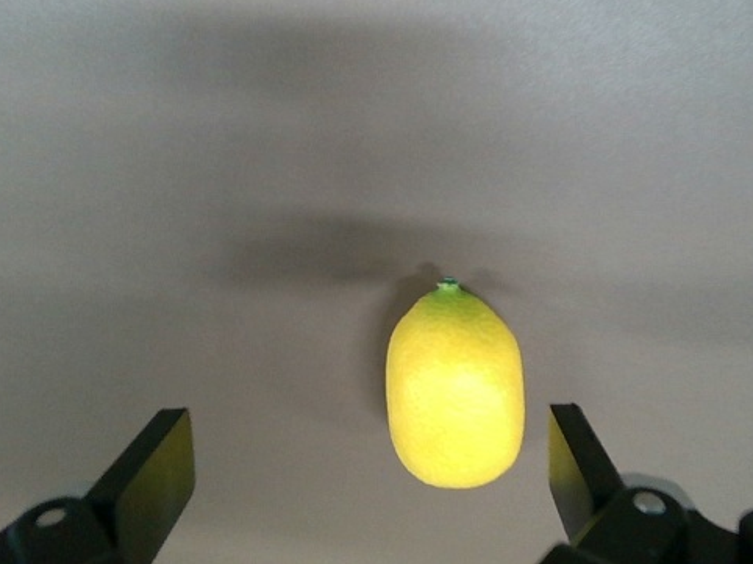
* **the smooth yellow oval lemon at 455,363 left-right relation to gripper:** Right
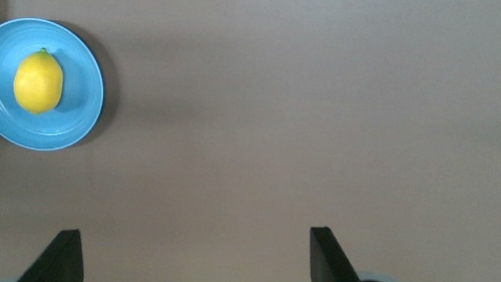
* **the lemon at 38,75 left-right relation to gripper:** Left
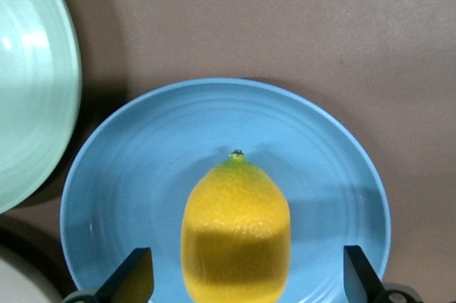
* **the plate at 135,172 left-right relation to gripper:** Left
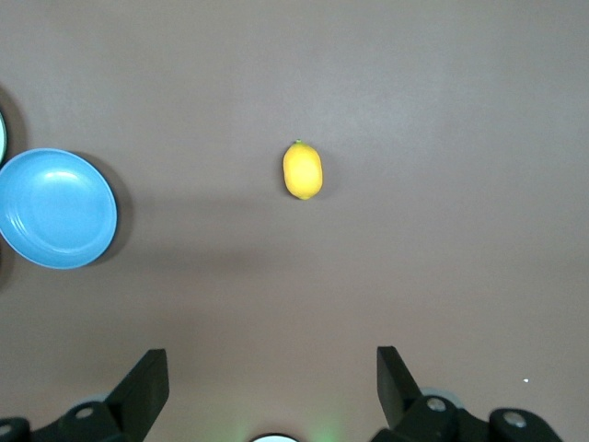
* **the smooth yellow oval lemon at 301,163 left-right relation to gripper:** Right
